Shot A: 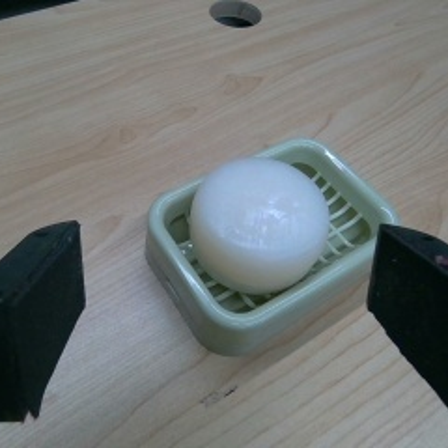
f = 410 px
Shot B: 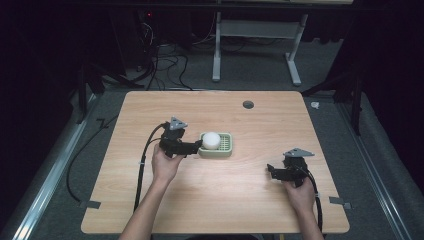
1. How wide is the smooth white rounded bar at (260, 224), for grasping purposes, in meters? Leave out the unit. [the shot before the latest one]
0.063
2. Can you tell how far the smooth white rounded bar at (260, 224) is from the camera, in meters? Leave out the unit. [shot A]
0.181
